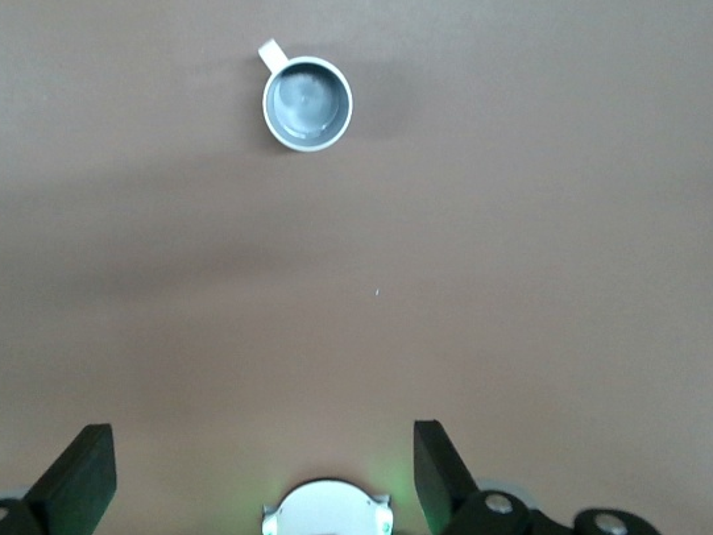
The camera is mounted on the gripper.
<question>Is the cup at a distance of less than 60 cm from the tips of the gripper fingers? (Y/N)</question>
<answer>Y.</answer>
